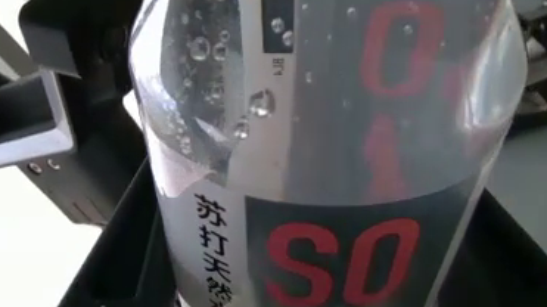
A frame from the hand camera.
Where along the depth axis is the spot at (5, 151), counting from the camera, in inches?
Roughly 11.9 inches from the viewpoint.
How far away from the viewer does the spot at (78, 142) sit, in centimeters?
Close to 27.4 centimeters.
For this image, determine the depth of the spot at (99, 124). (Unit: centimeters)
Roughly 27.9 centimeters.
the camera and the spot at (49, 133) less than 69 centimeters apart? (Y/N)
Y
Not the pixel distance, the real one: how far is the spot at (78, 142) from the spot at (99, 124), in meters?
0.016 meters
